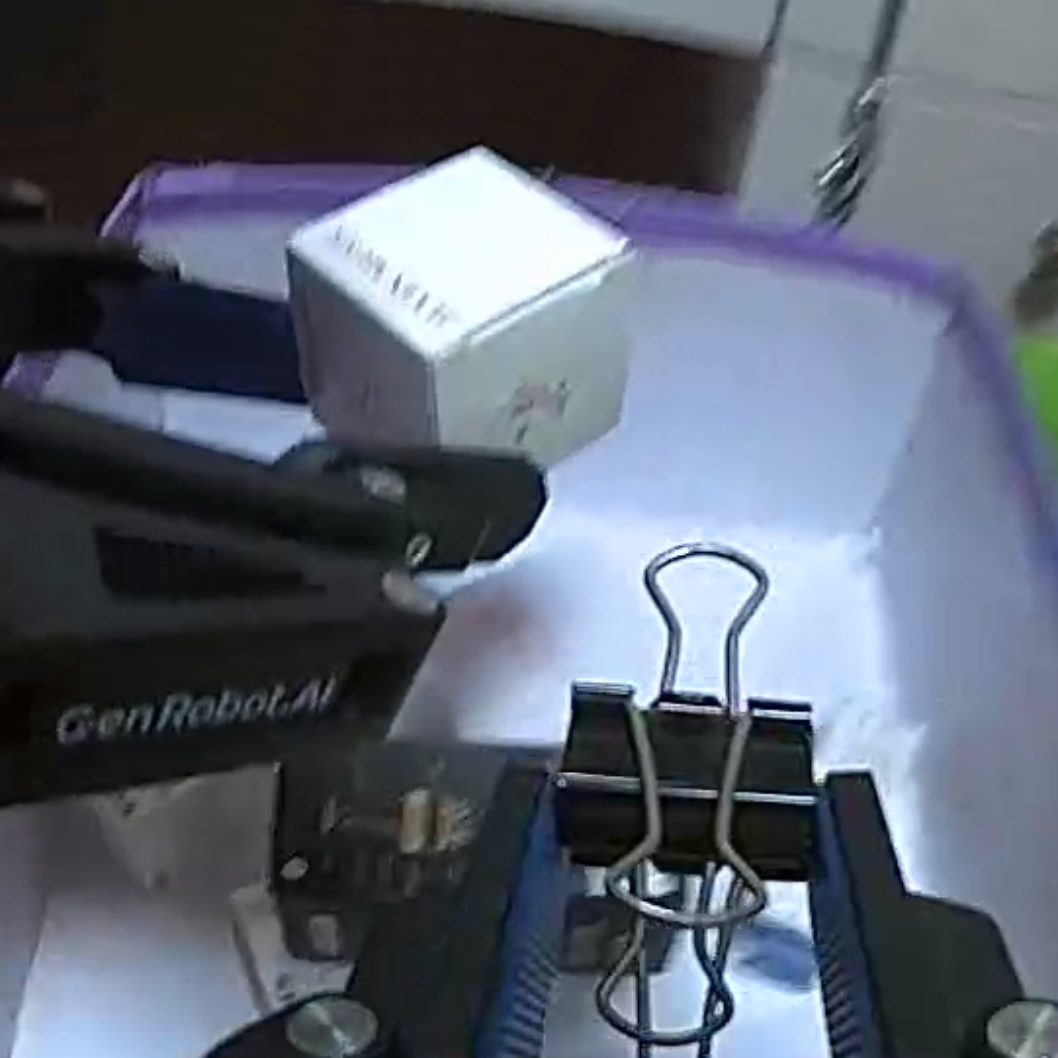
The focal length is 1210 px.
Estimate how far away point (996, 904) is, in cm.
26.9
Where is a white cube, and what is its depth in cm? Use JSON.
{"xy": [458, 308], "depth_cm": 17.4}
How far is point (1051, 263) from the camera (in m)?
0.502
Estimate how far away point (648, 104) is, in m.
0.514
